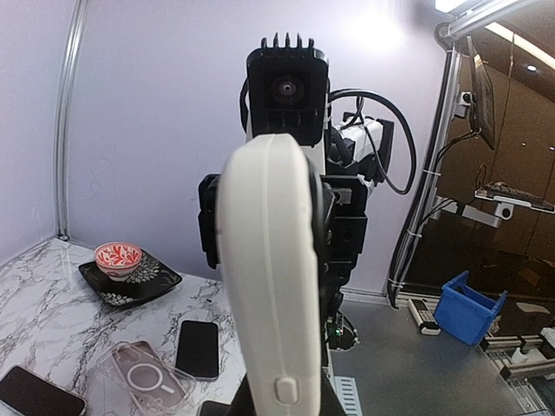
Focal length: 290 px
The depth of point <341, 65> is 62.1 centimetres.
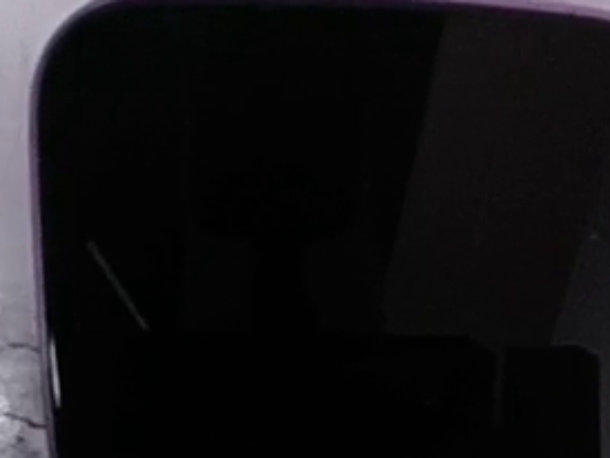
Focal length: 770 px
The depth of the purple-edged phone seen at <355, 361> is 8.5 centimetres.
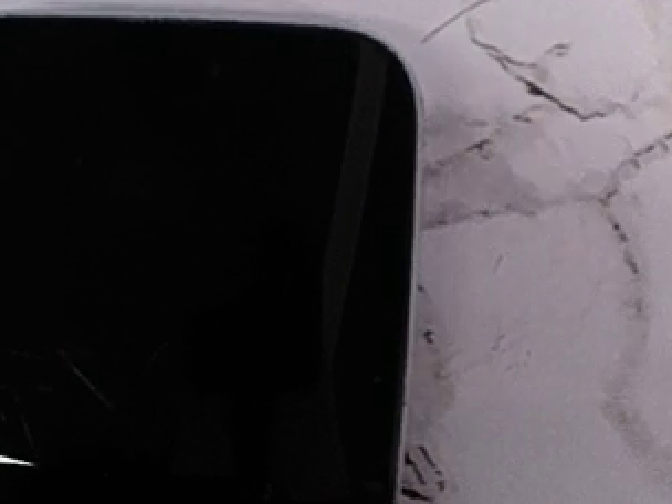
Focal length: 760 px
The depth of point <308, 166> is 10.0 centimetres.
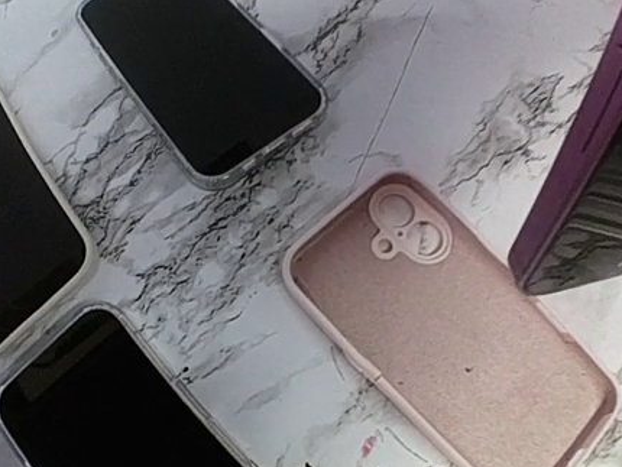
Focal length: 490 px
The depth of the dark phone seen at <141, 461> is 16.5 centimetres.
